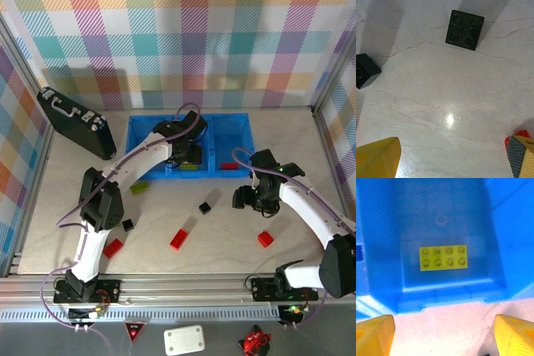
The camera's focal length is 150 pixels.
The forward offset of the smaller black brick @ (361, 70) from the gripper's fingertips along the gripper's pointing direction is 10.0 cm.
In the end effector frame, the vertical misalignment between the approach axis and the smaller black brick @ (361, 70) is 1.5 cm up.
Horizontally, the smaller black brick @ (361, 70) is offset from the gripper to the left.
